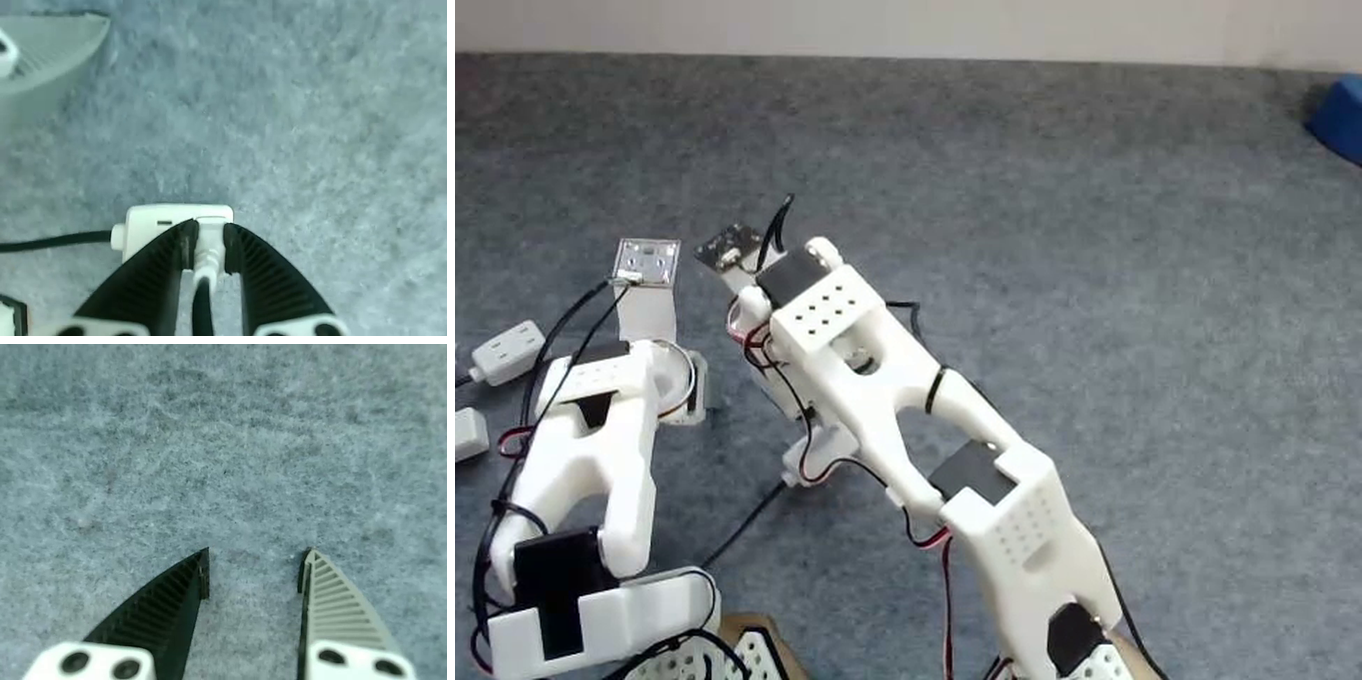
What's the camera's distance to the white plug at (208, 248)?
11.2 centimeters
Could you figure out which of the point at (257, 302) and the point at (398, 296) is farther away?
the point at (398, 296)
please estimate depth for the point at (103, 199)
13.6 centimeters
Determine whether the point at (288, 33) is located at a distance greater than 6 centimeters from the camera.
yes
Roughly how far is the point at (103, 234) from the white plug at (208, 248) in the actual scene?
6.0 centimeters
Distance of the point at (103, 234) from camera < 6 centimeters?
no
